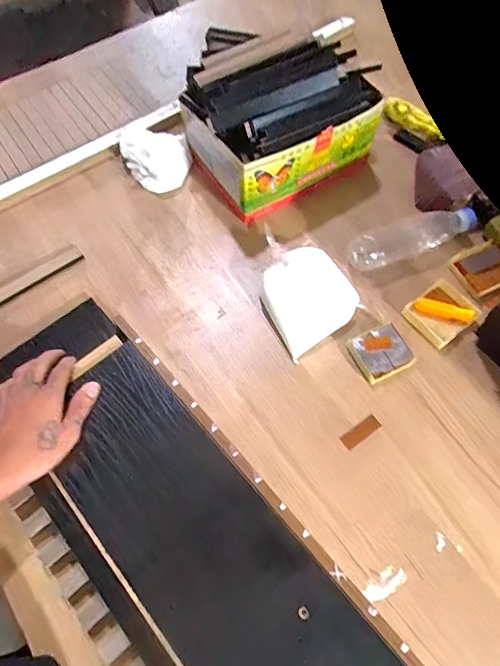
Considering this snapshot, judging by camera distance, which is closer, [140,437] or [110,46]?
[140,437]

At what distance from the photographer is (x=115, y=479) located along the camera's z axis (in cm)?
46.9

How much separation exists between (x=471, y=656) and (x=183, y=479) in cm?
33.6

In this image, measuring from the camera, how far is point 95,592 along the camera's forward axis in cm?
44.2

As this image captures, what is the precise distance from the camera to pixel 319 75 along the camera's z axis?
1.954 ft

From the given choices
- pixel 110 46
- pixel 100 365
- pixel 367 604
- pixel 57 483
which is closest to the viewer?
pixel 367 604

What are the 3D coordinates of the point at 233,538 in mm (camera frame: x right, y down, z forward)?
(-17, 209, 437)

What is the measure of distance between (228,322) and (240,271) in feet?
0.277

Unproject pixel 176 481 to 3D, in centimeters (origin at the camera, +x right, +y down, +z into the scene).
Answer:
(-8.0, 16.2, 46.9)

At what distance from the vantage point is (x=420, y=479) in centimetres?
50.0

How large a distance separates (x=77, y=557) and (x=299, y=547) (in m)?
0.232

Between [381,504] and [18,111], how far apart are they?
897 millimetres

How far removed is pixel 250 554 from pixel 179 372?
230mm

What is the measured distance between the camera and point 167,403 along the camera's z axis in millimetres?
494

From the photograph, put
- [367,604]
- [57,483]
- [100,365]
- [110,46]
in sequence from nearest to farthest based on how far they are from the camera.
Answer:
[367,604]
[57,483]
[100,365]
[110,46]

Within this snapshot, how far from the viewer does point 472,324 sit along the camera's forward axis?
0.571 m

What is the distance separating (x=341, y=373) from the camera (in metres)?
0.552

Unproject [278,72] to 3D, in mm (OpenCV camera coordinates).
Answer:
(39, -354, 584)

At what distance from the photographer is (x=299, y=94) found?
0.585 metres

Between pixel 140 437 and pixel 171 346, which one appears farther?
pixel 171 346

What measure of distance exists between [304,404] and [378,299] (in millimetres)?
183

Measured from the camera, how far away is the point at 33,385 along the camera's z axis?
475mm

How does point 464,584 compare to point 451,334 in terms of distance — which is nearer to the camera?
point 464,584
